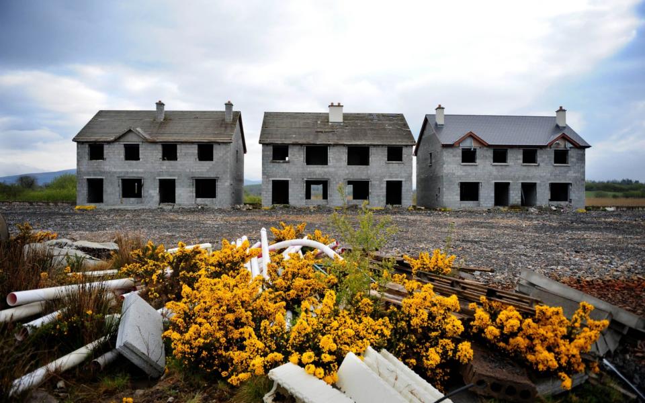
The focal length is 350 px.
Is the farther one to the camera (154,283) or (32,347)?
(154,283)

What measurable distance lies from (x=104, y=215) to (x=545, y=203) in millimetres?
31410

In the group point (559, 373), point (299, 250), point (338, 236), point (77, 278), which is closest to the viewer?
point (559, 373)

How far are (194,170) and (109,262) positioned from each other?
2222 centimetres

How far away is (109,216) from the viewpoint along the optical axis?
1833cm

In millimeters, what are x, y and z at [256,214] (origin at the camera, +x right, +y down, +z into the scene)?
(-3959, 784, 20672)

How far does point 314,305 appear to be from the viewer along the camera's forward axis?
11.9ft

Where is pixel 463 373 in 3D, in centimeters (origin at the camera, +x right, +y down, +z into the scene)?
(118, 143, 288)

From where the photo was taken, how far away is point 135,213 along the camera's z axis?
21.3 m

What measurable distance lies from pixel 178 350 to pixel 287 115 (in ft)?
94.0

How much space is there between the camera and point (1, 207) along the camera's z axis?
23.6m

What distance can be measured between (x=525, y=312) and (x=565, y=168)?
102 feet

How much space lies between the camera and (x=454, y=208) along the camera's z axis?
27.8 meters

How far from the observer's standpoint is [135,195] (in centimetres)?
3281

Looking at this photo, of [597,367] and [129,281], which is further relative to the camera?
[129,281]

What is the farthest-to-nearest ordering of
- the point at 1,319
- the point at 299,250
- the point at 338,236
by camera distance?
the point at 338,236, the point at 299,250, the point at 1,319

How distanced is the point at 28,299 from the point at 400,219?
16.3m

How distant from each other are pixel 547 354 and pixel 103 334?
3.96 m

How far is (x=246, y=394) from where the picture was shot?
107 inches

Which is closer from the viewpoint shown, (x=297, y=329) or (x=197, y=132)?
(x=297, y=329)

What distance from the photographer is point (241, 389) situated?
2797mm

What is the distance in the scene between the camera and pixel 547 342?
279 centimetres

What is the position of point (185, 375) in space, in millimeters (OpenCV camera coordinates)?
(-1220, 1556, 3084)
